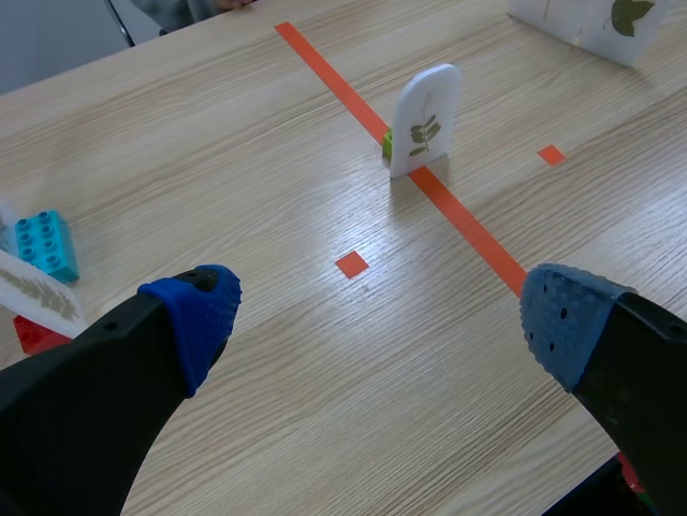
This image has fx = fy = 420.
Input: Check if the point at [441, 180] is closer to camera than the point at [121, 436].
Output: no
Input: What's the distance from my viewpoint to the point at [169, 44]? [cm] Roughly is fine. Leave out the unit.
Output: 48
Input: How far is the point at [395, 306] from me, looking through this camera? [cm] Roughly is fine. Leave out the unit.
Output: 32
Input: what is distance of the point at [127, 416] to the camera
[cm] Roughly is fine. Leave out the unit.
Output: 8
Input: From where this photo was taken, how far away is the point at [240, 154]? [cm] Roughly is fine. Leave out the unit.
Output: 40
Input: Tell me if the point at [17, 346] is beyond 20 cm from the camera.
Output: yes
Input: Measure the point at [395, 306] to the point at [121, 436], straight line. [cm] Roughly is fine. Leave out the unit.
Output: 25
